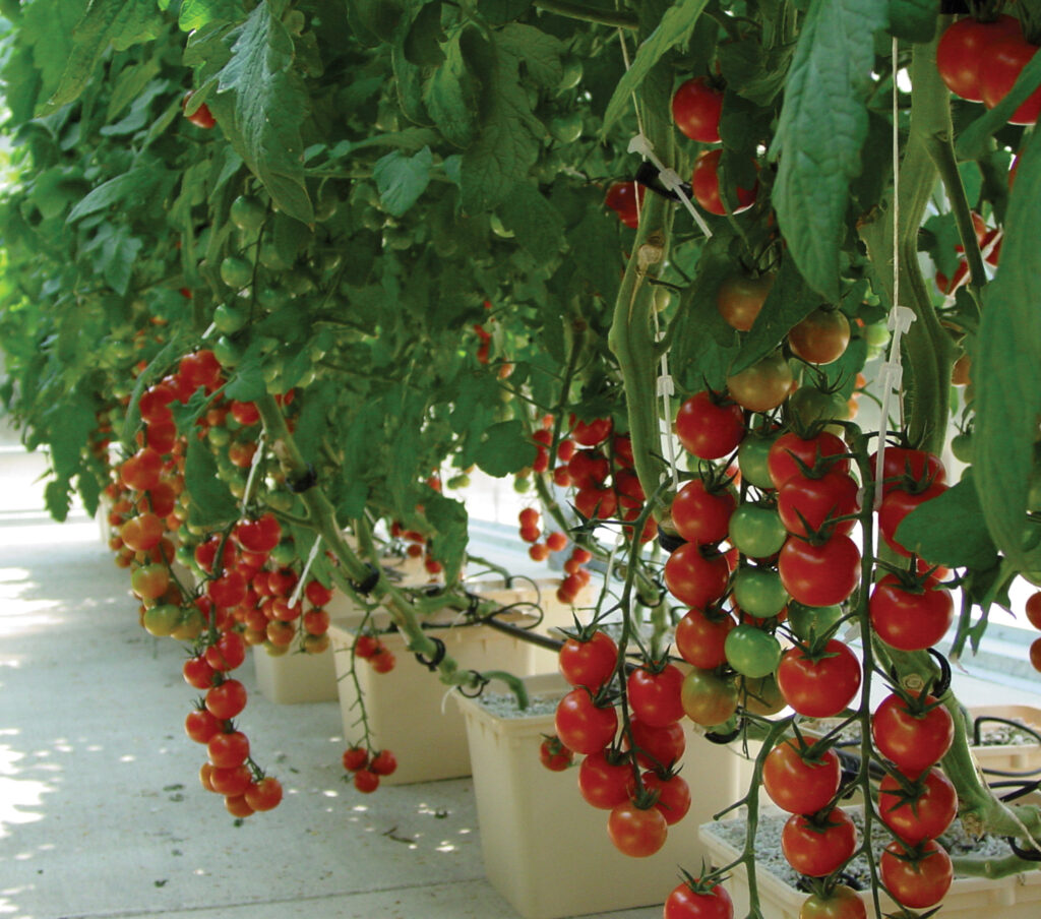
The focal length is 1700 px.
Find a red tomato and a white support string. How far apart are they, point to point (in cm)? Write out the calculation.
Red tomato: pixel (819, 680), depth ≈ 72.4 cm
White support string: pixel (896, 316), depth ≈ 72.8 cm
Gap in the image plane ≈ 15.8 cm
Depth gap = 72.8 - 72.4 = 0.4 cm
Total distance = √(gap in the image plane² + depth gap²) = √(15.8² + 0.4²) = 15.8 cm
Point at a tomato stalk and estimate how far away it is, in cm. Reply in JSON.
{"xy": [911, 280], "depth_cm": 78.0}
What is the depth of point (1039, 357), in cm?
53.0
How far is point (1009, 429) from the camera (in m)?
0.538
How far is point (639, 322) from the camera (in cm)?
93.3
